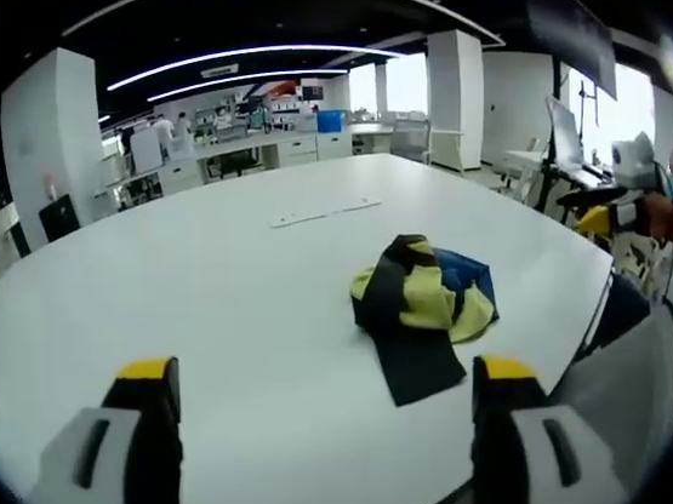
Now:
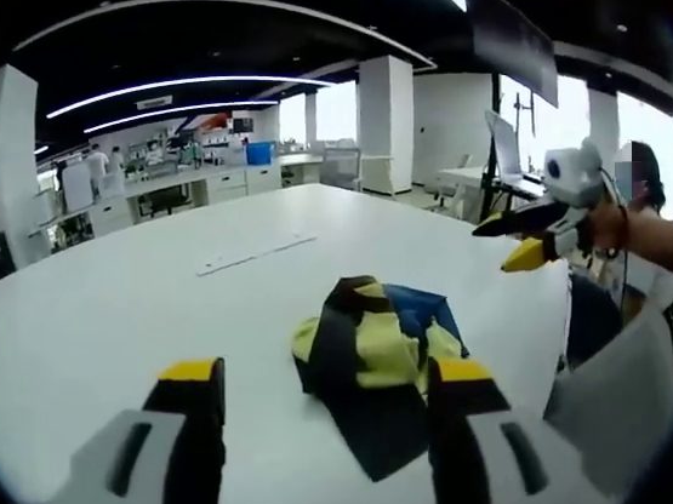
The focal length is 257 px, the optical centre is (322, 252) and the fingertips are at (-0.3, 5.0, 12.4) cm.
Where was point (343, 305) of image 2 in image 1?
[398, 258]
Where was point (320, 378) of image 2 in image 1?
[370, 314]
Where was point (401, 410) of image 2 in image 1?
[435, 349]
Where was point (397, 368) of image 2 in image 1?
[434, 314]
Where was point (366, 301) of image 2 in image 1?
[417, 255]
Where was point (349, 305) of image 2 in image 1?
[403, 259]
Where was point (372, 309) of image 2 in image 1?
[421, 263]
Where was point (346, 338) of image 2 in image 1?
[396, 283]
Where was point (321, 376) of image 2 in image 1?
[371, 312]
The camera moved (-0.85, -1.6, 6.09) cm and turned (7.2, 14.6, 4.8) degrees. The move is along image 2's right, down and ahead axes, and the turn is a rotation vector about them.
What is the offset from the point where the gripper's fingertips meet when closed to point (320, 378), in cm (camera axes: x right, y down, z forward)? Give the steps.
In image 1: (370, 314)
Lens distortion: too large to triangulate
Depth ≈ 22.6 cm
Right of the camera ≈ -0.2 cm
Down from the camera ≈ 12.1 cm
From the fingertips = (right, down, depth) - fingertips = (-0.2, 12.1, 22.6) - (-0.3, 5.0, 12.4) = (0.1, 7.1, 10.2) cm
Would closing now pinch that exact spot? no
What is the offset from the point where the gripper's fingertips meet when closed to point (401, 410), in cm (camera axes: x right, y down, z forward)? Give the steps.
In image 1: (435, 349)
Lens distortion: too large to triangulate
Depth ≈ 21.6 cm
Right of the camera ≈ 8.1 cm
Down from the camera ≈ 16.0 cm
From the fingertips = (right, down, depth) - fingertips = (8.1, 16.0, 21.6) - (-0.3, 5.0, 12.4) = (8.4, 11.0, 9.2) cm
Would closing now pinch that exact spot? no
